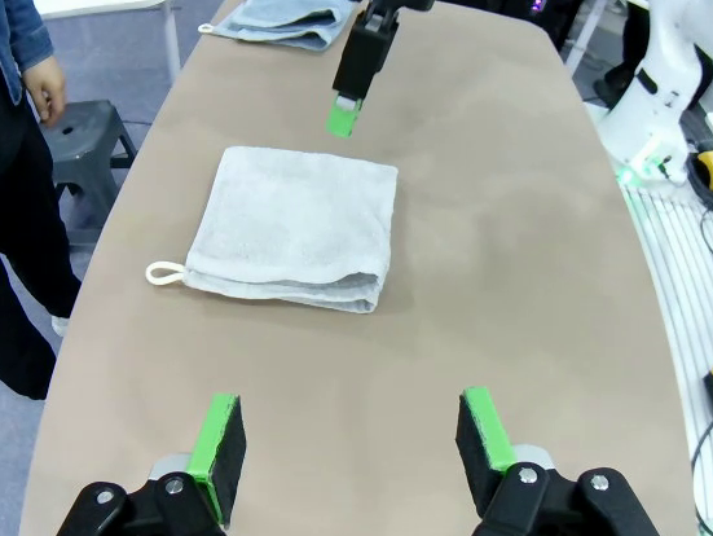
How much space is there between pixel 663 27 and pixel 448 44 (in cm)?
39.1

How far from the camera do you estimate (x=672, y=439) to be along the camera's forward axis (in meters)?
0.37

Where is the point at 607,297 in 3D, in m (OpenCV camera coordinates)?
(0.268, 0.029, 0.451)

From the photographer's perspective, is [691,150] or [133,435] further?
[691,150]

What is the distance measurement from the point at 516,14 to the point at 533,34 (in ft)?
3.55

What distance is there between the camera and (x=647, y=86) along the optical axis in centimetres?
67.3

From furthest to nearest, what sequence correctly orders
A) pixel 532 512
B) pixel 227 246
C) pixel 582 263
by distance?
1. pixel 582 263
2. pixel 227 246
3. pixel 532 512

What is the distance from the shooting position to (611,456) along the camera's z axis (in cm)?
35.4

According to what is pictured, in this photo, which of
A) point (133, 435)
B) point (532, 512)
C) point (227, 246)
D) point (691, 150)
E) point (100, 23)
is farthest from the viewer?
point (100, 23)

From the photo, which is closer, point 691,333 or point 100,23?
point 691,333

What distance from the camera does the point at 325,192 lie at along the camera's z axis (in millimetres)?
477

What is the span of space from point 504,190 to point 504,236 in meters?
0.07

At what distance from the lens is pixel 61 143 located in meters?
1.12

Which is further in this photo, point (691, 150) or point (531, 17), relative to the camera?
point (531, 17)

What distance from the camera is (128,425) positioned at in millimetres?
325

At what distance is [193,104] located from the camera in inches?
21.29

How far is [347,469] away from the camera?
0.33 metres

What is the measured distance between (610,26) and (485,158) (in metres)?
2.95

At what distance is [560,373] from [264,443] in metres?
0.27

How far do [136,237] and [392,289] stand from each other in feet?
0.83

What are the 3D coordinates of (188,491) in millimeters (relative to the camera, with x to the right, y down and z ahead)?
(-37, 49, 90)

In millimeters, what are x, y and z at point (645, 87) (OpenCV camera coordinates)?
(513, -325, 682)

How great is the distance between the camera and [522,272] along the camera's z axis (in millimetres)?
453
